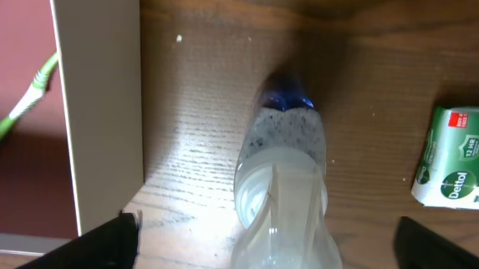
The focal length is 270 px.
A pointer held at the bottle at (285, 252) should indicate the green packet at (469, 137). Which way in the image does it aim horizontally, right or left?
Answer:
right
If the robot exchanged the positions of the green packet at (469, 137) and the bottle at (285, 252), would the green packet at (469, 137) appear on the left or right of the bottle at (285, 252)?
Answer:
left
